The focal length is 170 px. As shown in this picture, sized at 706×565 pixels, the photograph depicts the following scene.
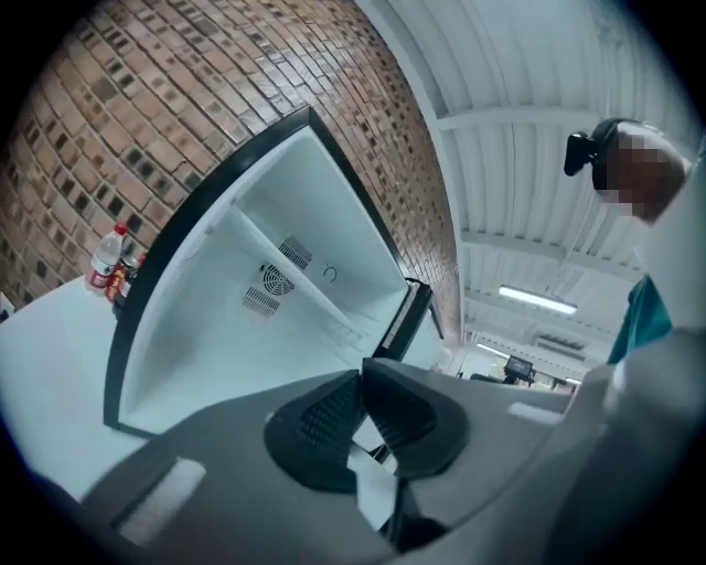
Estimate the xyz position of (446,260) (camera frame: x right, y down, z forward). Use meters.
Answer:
(0.957, -0.220, 1.647)

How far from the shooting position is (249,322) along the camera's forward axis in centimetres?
33.0

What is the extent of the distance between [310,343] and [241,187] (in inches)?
15.91

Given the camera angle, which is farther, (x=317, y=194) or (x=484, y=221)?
(x=484, y=221)

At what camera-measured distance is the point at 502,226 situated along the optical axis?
1588mm

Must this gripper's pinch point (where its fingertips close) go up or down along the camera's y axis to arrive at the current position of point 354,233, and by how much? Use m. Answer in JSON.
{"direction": "up", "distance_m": 0.138}

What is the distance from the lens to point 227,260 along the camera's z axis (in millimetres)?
274

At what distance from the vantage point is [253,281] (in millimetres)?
319

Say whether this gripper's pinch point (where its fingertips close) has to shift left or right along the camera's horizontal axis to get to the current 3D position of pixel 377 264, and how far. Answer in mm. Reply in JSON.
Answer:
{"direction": "right", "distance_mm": 37}

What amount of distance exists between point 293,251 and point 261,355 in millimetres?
271

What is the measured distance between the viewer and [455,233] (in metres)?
1.688

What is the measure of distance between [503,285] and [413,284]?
243.1cm

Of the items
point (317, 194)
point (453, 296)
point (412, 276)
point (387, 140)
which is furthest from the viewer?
point (453, 296)

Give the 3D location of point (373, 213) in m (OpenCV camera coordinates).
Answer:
(0.026, -0.103, 0.240)

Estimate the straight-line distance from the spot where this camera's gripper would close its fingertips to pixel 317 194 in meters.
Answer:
0.231

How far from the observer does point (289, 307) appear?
1.291ft

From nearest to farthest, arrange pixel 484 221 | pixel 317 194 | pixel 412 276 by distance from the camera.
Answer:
pixel 317 194 < pixel 412 276 < pixel 484 221

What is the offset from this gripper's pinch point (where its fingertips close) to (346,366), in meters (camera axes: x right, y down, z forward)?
(-0.029, 0.138, 0.239)

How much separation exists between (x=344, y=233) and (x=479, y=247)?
228.9 centimetres

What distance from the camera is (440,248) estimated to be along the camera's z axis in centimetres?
144.2

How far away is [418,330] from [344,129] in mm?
748

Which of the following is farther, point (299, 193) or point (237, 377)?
point (237, 377)

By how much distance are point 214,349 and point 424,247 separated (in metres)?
1.277

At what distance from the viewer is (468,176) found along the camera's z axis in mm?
1371

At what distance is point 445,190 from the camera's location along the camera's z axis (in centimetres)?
126.0

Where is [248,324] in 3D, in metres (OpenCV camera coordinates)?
(-0.241, 0.097, 0.329)
